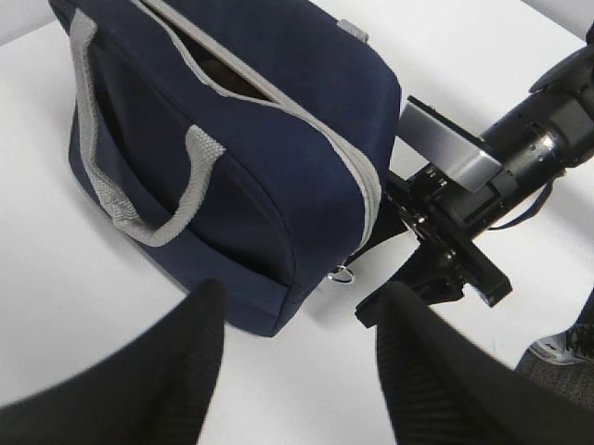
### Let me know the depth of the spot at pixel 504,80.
Roughly 0.570 m.

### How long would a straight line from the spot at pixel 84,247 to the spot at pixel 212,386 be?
I get 0.337 m.

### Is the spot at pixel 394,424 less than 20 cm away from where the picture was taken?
yes

